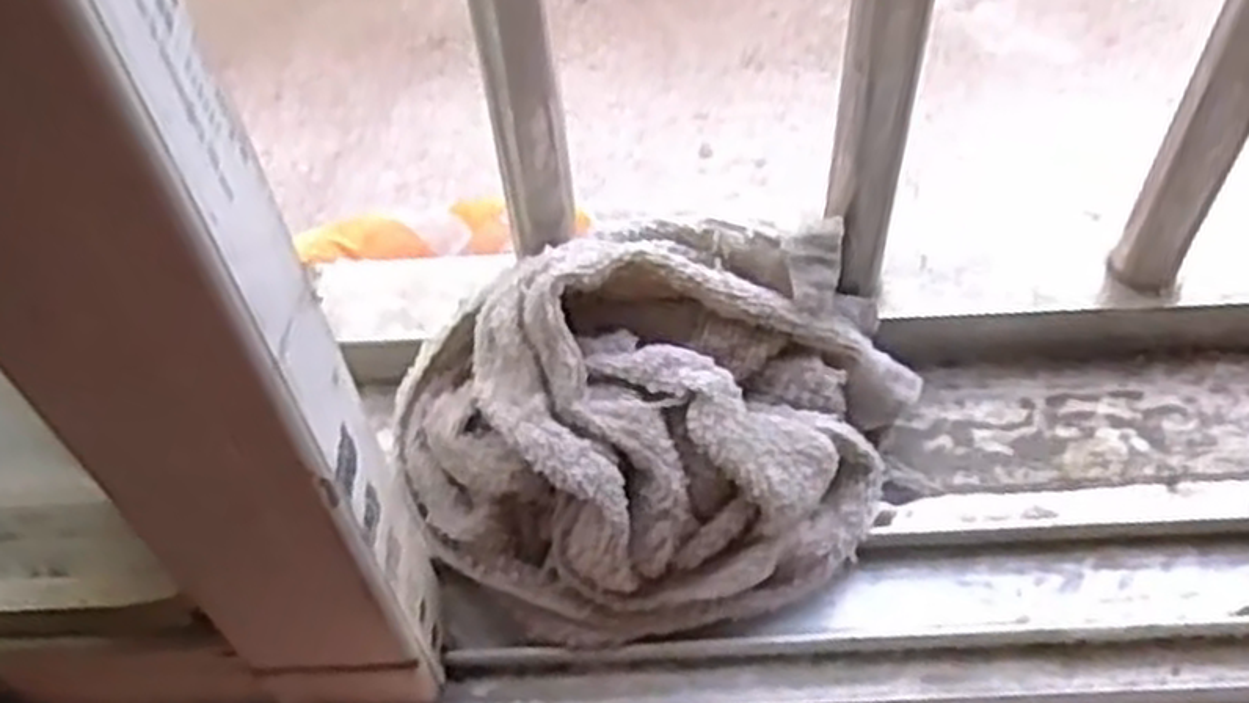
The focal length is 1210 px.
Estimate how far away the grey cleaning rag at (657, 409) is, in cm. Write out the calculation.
Opposite edges: (395, 396), (919, 393)
Real span ≈ 15.5 cm
Span in pixels = √((919 − 395)² + (396 − 393)²) = 524 px
Distance from the camera = focal length × real span ÷ span in pixels = 1210 × 15.5 ÷ 524 = 35.8 cm
